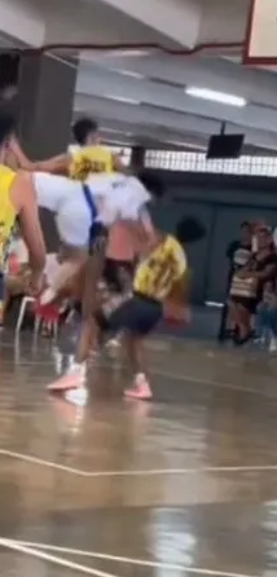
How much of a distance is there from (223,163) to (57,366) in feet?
71.7

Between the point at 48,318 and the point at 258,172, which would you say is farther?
the point at 258,172

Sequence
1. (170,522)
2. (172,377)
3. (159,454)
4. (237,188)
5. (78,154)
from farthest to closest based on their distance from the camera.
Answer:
(237,188)
(172,377)
(78,154)
(159,454)
(170,522)

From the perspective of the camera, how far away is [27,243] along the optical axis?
6.22 meters

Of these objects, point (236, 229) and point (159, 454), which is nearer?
point (159, 454)

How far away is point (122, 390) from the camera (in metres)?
11.1

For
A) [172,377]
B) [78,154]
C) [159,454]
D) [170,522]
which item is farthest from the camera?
[172,377]

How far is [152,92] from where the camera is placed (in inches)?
1000

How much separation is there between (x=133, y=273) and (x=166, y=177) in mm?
23556

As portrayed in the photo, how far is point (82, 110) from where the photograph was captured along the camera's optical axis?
27990 millimetres

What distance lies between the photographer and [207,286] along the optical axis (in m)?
35.1

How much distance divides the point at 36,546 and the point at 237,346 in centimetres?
1496

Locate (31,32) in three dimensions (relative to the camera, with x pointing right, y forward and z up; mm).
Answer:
(-1345, 18249, 3220)

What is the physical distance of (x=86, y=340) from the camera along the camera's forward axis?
10.4 metres

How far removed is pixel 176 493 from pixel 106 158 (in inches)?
167

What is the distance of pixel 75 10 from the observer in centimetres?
1790

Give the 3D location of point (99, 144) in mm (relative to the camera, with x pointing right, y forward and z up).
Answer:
(-297, 10903, 1087)

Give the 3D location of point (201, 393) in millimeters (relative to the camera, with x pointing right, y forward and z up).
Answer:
(504, 11613, -847)

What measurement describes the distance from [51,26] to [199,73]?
15.7 feet

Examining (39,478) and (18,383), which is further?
(18,383)

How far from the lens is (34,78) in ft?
61.2

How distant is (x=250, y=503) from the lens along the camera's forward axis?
6669mm

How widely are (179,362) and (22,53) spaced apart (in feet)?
18.9
